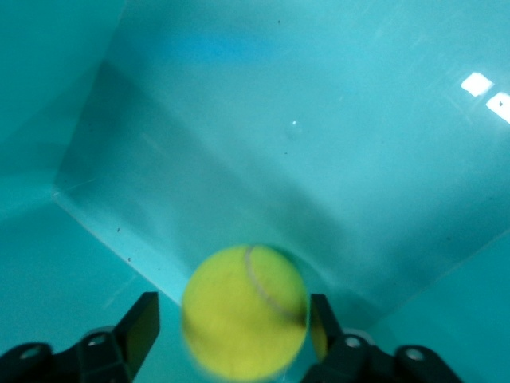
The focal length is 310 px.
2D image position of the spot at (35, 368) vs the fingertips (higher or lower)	lower
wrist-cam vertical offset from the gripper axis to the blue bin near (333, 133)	up by 8.9 centimeters
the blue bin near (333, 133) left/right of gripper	right
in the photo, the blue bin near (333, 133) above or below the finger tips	above
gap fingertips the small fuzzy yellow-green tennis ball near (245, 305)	1.6 centimeters
